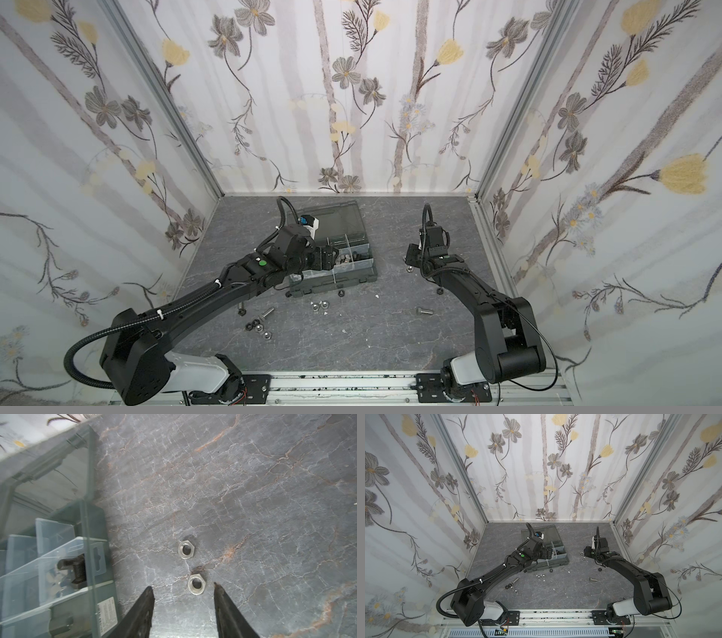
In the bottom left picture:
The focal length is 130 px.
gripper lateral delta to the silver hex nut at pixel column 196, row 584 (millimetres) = right by 19
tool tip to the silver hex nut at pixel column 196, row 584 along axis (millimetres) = 59
